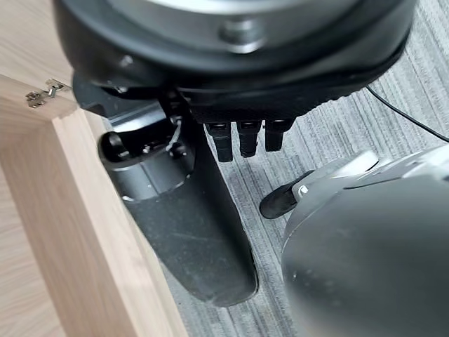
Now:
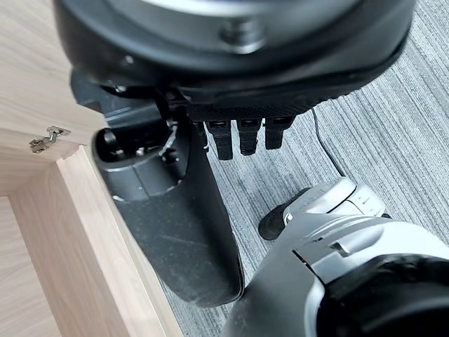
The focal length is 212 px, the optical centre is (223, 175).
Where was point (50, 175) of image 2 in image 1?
[44, 135]
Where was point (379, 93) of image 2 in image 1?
[394, 82]
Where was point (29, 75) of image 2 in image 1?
[34, 16]
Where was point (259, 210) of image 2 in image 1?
[262, 189]
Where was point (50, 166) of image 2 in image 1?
[45, 125]
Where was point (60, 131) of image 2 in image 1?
[60, 86]
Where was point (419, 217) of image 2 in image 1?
hidden
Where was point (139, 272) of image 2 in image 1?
[137, 241]
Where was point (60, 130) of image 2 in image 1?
[60, 85]
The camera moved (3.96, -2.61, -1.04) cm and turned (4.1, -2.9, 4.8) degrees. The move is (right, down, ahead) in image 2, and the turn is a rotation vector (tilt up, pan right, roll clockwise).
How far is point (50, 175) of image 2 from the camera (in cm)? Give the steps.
Same point in image 1: (44, 135)
Lens distortion: small
With the camera's turn undone = (44, 135) rotated by (-4.1, 2.9, -4.8) degrees = (61, 166)
Parallax in x = 61 - 50 = 11 px
Pixels from centre = 61 - 223 = -162 px
Depth = (focal length * move right - pixels from centre * move ahead) / parallax = (212 * 3.96 - (-162) * (-1.04)) / 11 = (839.52 - 168.48) / 11 = 671.04 / 11 = 61.0 cm
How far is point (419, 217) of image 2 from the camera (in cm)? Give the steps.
Same point in image 1: hidden, so can't triangulate
Estimated depth: about 49.5 cm
